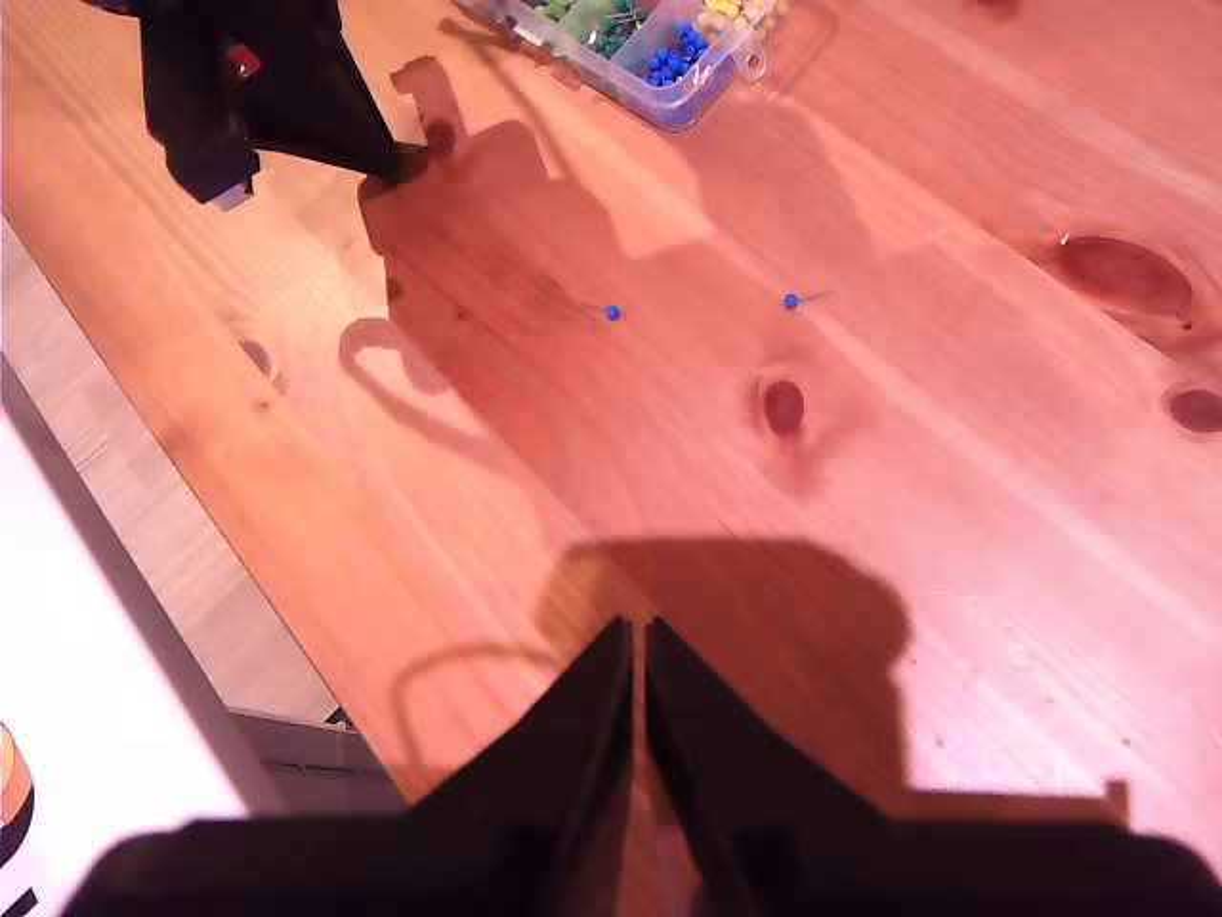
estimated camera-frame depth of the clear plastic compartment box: 26.7 centimetres
